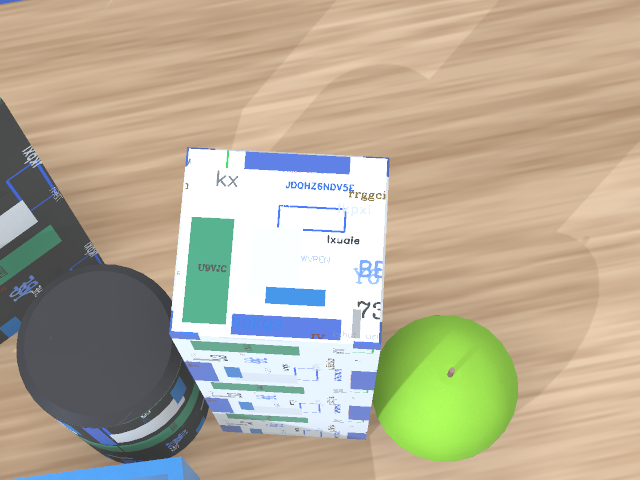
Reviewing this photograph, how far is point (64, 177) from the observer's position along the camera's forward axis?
25.47 inches

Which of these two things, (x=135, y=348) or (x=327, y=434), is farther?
(x=327, y=434)

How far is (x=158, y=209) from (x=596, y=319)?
22.5 centimetres

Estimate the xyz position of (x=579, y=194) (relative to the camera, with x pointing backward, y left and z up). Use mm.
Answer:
(-641, -131, 23)

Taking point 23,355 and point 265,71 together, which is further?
point 265,71

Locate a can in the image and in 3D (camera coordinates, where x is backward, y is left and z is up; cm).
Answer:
(110,364), at (-49.4, 8.2, -4.8)

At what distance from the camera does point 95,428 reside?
491 mm

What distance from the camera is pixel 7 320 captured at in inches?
23.68

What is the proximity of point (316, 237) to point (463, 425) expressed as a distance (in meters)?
0.170

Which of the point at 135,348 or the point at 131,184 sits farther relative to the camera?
the point at 131,184

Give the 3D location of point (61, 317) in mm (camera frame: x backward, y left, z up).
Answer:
(-500, 102, -31)

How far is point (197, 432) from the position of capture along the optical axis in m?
0.601

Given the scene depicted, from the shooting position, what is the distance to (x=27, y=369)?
494 mm

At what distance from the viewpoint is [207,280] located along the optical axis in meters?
0.413

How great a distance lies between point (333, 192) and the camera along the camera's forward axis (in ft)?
1.383

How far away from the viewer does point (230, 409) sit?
54.4 centimetres

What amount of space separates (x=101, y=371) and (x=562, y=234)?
0.256m

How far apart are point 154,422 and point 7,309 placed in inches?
4.54
